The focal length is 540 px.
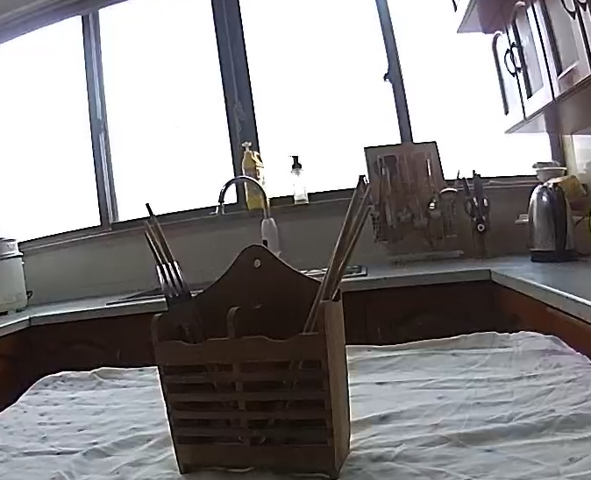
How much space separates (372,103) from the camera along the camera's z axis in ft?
7.286

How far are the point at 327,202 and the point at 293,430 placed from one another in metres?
1.707

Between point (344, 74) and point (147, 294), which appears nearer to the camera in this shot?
point (147, 294)

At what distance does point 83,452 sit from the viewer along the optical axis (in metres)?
0.474

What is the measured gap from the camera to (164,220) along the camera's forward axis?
2.222 metres

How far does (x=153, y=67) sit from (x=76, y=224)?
81.0 centimetres

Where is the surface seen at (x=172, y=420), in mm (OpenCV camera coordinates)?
(-104, 152, 431)

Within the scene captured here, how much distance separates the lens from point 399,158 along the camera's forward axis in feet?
6.037

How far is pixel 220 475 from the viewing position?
1.347 feet

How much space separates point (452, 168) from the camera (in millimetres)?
2170

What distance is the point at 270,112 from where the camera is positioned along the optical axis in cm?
226.6

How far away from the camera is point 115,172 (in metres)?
2.365

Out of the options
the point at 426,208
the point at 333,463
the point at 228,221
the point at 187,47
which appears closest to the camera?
the point at 333,463

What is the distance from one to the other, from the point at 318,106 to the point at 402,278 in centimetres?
104.9

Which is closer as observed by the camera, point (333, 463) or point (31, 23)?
point (333, 463)

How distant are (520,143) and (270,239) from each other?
3.734 feet

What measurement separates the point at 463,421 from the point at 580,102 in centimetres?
132.7

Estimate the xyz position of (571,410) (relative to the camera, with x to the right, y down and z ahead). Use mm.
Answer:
(264, 147, 443)

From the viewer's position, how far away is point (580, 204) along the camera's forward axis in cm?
170.6

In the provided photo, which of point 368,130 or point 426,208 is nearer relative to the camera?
point 426,208

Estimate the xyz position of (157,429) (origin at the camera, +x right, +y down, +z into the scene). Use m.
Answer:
(-0.147, 0.200, 0.536)

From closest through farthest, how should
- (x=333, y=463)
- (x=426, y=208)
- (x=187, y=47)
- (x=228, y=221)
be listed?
1. (x=333, y=463)
2. (x=426, y=208)
3. (x=228, y=221)
4. (x=187, y=47)

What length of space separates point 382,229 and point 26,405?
4.496ft
